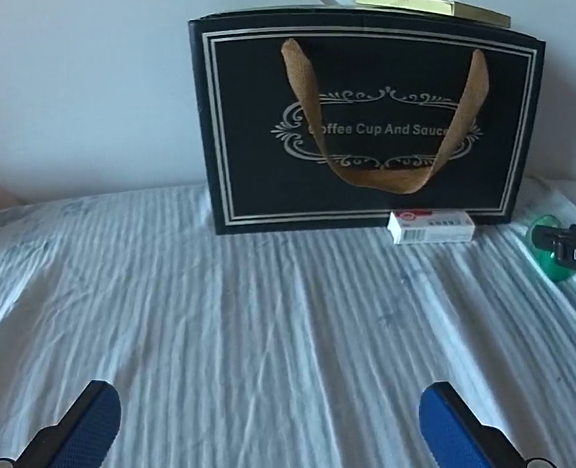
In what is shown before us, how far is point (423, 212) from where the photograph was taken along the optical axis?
0.33 metres

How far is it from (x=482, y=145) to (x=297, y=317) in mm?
210

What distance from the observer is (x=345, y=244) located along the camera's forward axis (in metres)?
0.33

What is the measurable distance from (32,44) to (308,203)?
34.8cm

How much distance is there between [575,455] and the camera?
6.20 inches

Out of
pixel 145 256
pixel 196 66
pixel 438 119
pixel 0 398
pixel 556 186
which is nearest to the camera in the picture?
pixel 0 398

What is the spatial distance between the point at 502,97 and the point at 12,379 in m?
0.42

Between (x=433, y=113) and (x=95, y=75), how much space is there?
0.33 metres

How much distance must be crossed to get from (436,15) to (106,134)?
0.35 m

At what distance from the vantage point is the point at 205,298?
0.912 ft

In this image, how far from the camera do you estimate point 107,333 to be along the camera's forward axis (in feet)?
0.82

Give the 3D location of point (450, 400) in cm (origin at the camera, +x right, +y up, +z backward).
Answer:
(4.5, -4.4, -9.5)

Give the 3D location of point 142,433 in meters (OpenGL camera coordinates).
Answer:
(-0.079, -0.107, -0.188)

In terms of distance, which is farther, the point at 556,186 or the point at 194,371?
the point at 556,186

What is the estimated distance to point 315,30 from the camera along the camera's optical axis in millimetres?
251

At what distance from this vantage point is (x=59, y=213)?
1.299ft

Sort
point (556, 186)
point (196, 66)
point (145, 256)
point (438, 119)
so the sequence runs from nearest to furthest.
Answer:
point (196, 66) → point (438, 119) → point (145, 256) → point (556, 186)

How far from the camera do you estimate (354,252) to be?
1.041ft

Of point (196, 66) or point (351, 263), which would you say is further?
point (351, 263)

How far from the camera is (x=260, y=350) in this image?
9.37 inches

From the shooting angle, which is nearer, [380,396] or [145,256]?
[380,396]

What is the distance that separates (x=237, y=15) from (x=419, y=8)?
0.14 m

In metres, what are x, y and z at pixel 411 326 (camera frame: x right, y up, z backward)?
(0.082, -0.060, -0.250)
